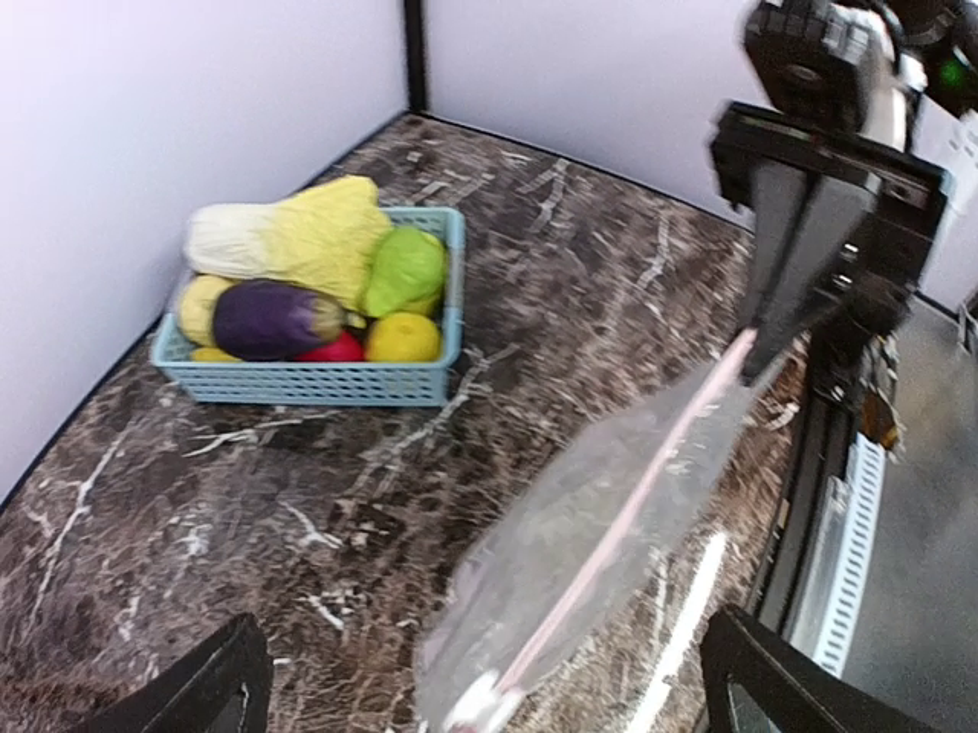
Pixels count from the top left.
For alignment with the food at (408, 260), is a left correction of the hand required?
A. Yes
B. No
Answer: A
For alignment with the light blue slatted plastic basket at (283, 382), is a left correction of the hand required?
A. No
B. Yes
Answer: B
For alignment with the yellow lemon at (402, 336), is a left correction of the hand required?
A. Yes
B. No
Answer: A
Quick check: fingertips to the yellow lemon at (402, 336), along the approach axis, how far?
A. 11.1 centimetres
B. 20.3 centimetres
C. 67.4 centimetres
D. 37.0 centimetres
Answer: D
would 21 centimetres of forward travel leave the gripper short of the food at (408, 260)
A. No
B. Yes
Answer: B
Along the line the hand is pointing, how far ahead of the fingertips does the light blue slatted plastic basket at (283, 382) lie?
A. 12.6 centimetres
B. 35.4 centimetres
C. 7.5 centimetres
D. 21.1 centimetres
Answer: B
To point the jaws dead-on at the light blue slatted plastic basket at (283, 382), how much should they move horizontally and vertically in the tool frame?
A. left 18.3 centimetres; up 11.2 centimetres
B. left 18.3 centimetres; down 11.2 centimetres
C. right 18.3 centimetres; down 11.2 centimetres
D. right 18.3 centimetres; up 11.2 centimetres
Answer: B
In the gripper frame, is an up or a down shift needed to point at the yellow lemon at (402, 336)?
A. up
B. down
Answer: B
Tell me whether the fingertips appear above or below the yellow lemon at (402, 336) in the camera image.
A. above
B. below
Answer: B
